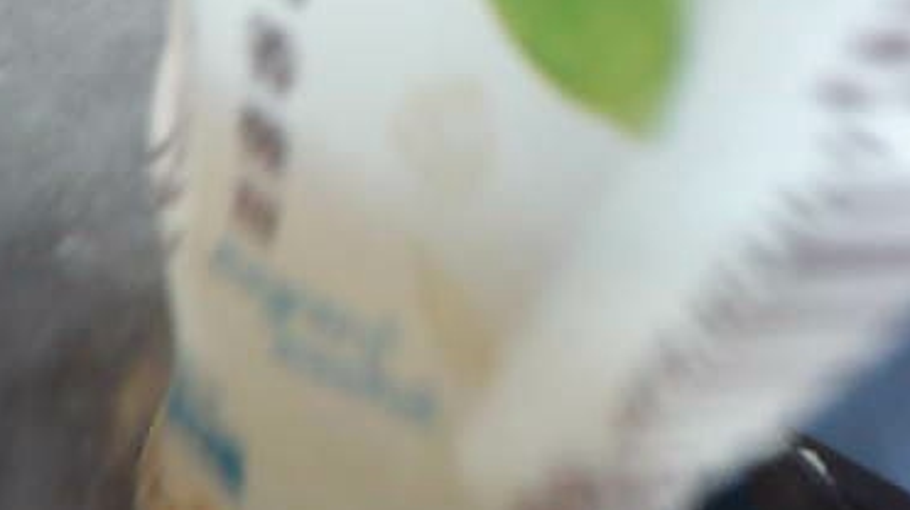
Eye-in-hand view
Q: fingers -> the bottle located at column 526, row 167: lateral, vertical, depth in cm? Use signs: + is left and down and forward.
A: -1.0, -4.9, -4.3
